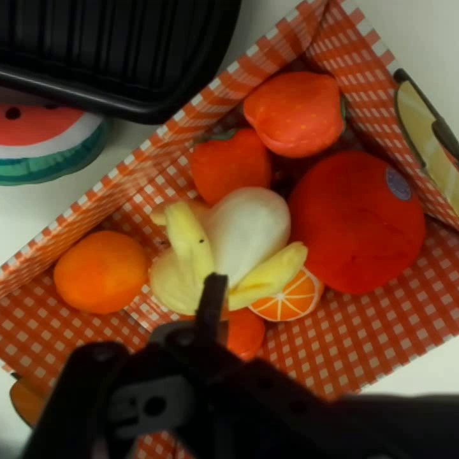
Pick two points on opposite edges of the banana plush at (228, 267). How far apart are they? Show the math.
Actual size ≈ 5.7 cm
Opposite edges: (215, 206), (237, 308)
Size in pixels = √((237 − 215)² + (308 − 206)²) = 104 px
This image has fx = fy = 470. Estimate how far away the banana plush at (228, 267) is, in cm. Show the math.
Distance = focal length × actual size ÷ size in pixels = 470 × 5.7 ÷ 104 = 25.8 cm
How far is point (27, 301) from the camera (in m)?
0.292
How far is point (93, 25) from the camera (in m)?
0.280
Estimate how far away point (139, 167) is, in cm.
22.9
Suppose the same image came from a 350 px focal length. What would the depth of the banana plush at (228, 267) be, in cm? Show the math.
Distance = focal length × actual size ÷ size in pixels = 350 × 5.7 ÷ 104 = 19.2 cm
